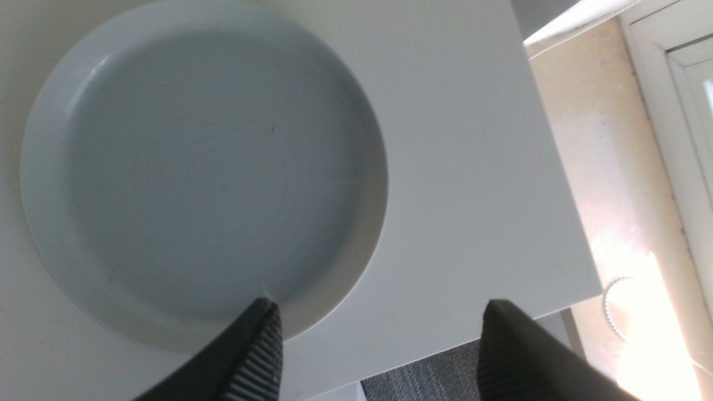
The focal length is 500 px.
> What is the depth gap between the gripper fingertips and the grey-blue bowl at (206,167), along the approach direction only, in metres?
around 0.163 metres
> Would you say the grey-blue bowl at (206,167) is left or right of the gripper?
left
